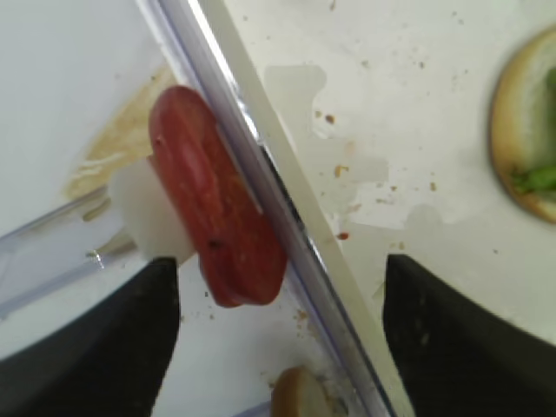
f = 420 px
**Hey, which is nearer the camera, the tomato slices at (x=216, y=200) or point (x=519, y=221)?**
The tomato slices at (x=216, y=200).

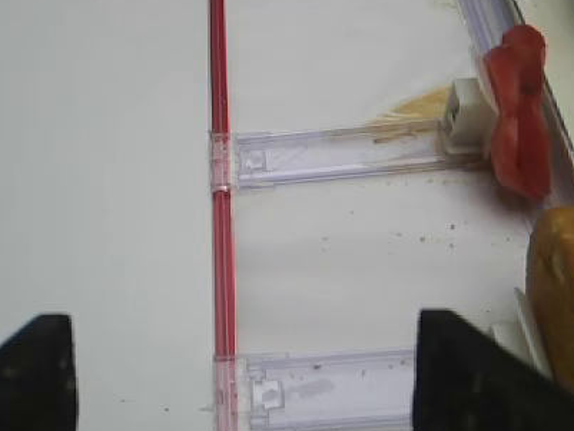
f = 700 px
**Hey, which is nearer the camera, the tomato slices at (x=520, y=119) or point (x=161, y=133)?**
The tomato slices at (x=520, y=119).

